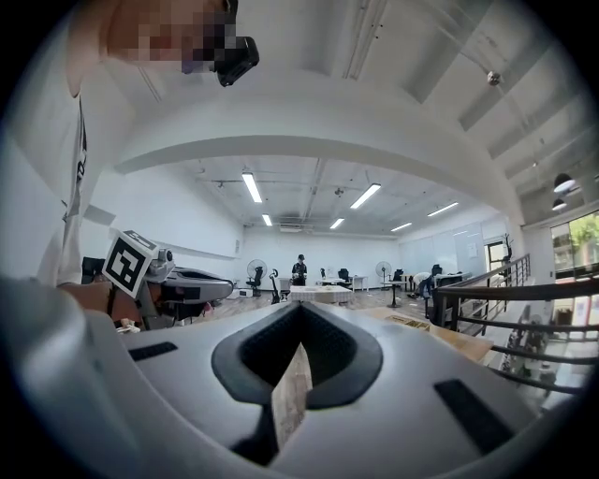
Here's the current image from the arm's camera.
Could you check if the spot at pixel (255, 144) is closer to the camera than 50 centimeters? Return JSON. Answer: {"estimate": false}
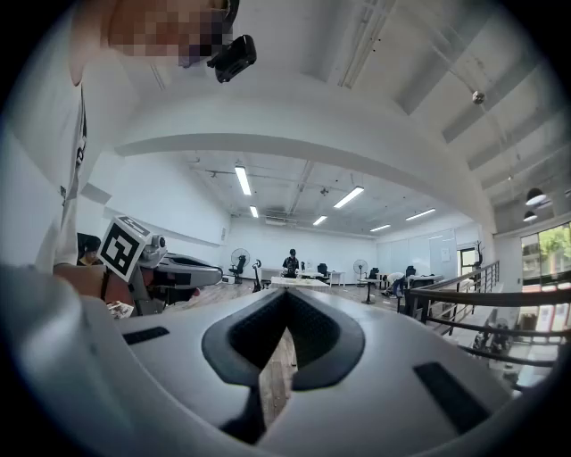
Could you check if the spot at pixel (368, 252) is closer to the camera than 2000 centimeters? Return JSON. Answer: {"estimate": true}
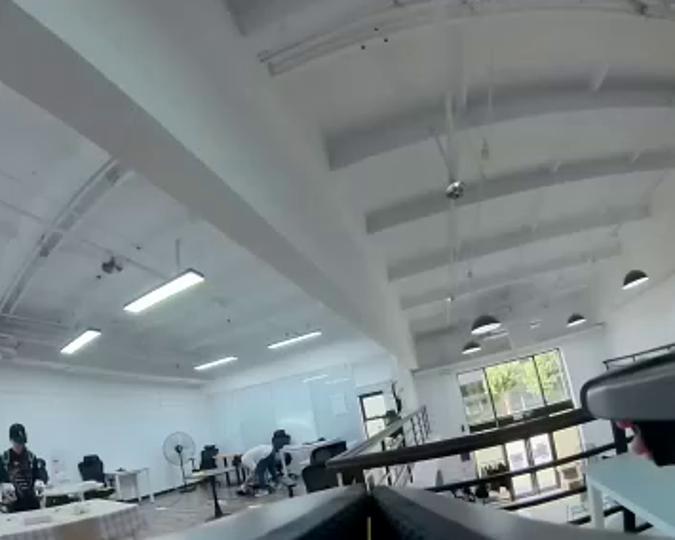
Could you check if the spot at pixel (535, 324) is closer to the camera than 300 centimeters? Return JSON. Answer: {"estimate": false}
